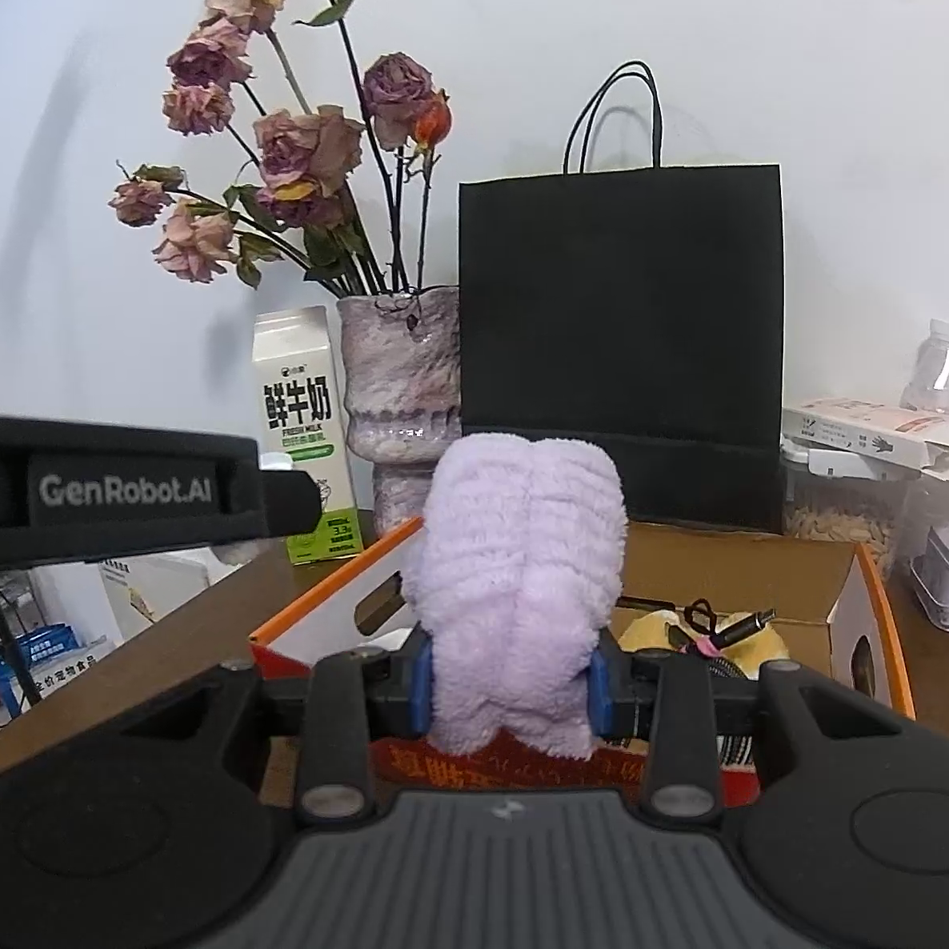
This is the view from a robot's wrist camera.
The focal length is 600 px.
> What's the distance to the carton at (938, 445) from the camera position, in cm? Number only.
31.1
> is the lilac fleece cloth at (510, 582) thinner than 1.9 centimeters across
No
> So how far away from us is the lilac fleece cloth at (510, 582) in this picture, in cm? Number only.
12.1
